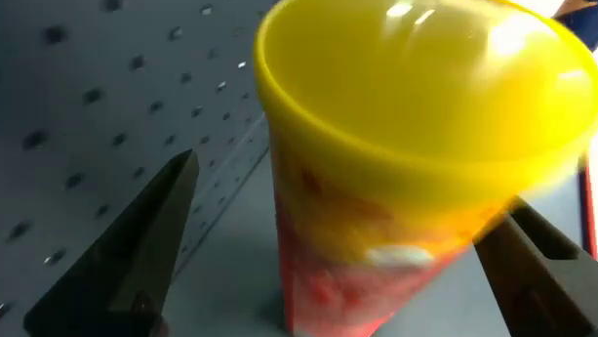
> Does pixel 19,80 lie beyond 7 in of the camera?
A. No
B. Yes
A.
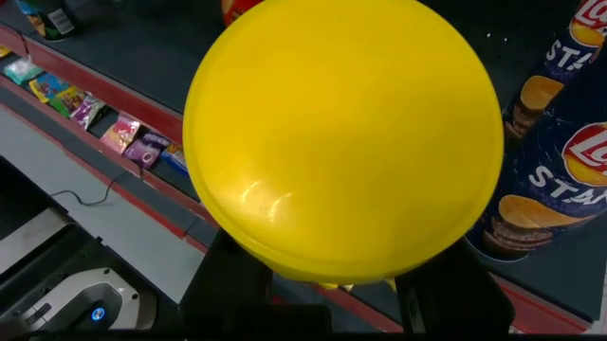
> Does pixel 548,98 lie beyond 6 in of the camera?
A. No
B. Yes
B.
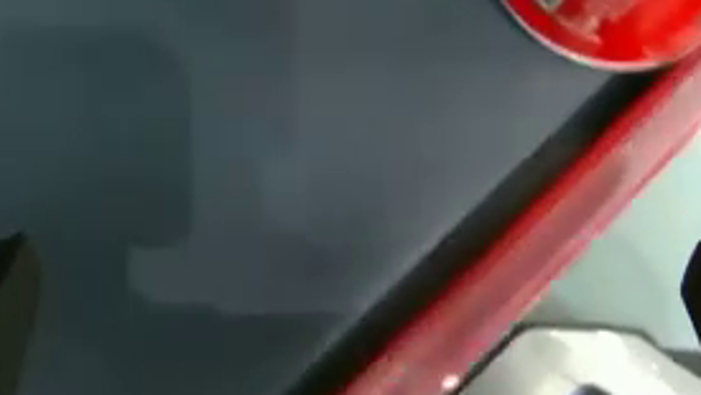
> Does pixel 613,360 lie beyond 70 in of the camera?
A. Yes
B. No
B.
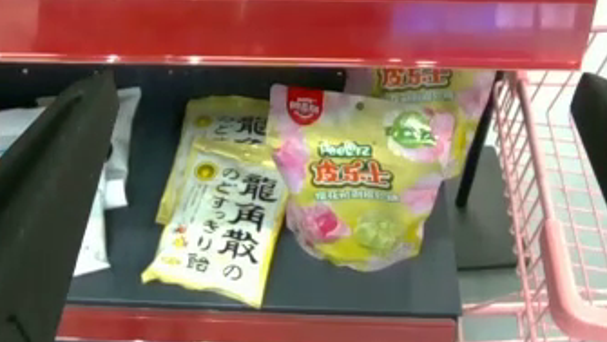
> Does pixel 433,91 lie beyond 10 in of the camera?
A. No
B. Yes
B.
